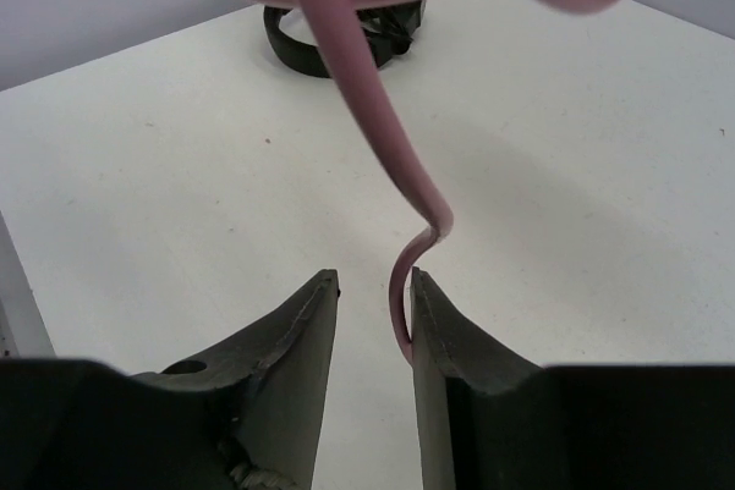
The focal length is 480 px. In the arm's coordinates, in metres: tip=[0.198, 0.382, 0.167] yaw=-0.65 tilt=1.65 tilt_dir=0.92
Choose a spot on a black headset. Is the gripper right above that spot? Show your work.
Black headset: at (389, 26)
Where the gripper would land: (384, 450)
Error right in the picture: about -0.001 m
Error up in the picture: about 0.394 m
Picture right, in the arm's axes = (cos(yaw), sin(yaw)) = (cos(-0.65), sin(-0.65)) = (0.796, -0.605)
Picture up, in the arm's axes = (-sin(yaw), cos(yaw)) = (0.605, 0.796)
Move = error right * picture right + error up * picture up = -0.001 * (0.796, -0.605) + 0.394 * (0.605, 0.796) = (0.238, 0.314) m
Goal = tip + move = (0.198, 0.382) + (0.238, 0.314) = (0.436, 0.696) m
Distance to move = sqrt(0.238^2 + 0.314^2) = 0.394 m
Lined up (within 0.02 m)? 0.394 >= 0.02, so no
